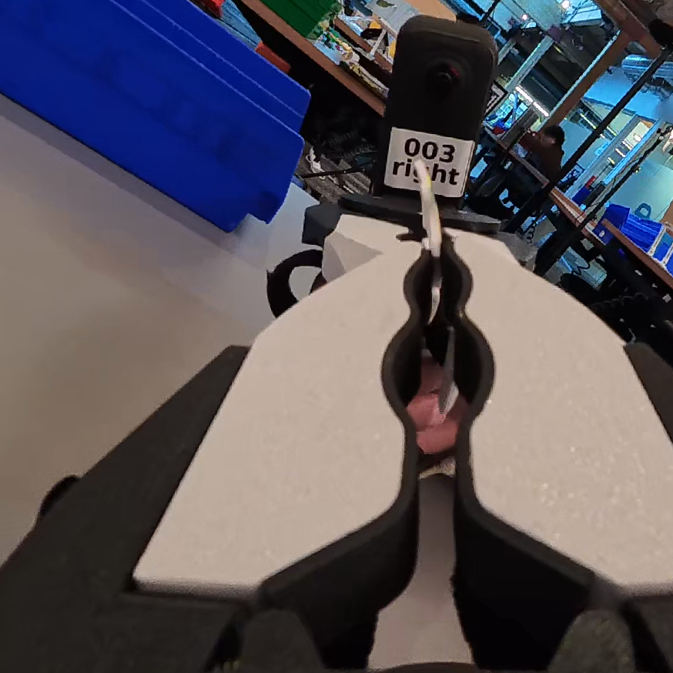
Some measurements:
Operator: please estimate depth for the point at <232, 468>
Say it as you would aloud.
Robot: Eighty millimetres
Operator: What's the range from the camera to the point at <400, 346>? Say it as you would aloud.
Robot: Ninety-six millimetres
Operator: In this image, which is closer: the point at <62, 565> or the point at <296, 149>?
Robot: The point at <62, 565>
